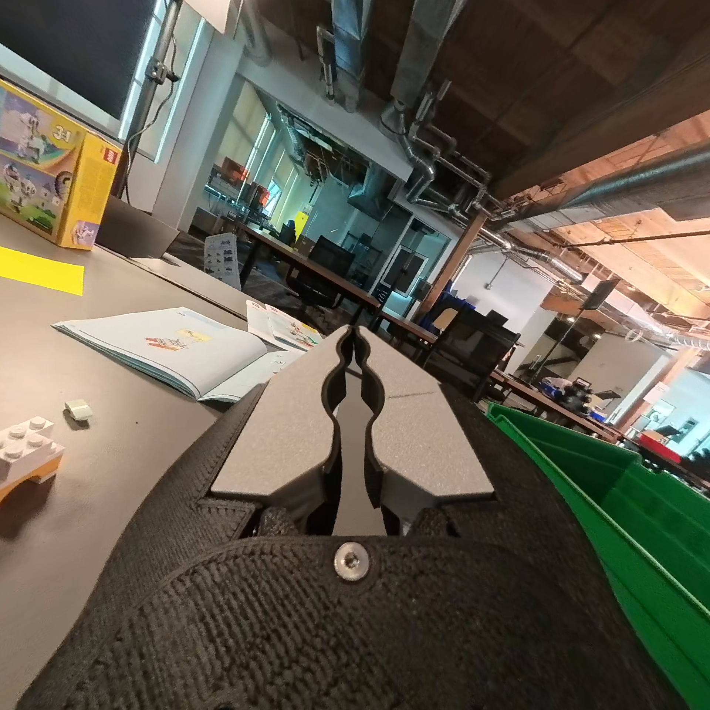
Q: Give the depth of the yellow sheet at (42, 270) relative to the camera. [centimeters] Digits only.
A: 30.4
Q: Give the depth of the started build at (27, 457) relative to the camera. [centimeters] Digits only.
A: 12.2
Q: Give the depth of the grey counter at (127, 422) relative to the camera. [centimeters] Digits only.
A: 19.2
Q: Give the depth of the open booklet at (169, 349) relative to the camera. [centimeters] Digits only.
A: 27.9
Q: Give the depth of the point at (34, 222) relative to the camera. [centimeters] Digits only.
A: 36.9
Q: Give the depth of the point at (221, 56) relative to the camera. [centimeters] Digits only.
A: 409.2
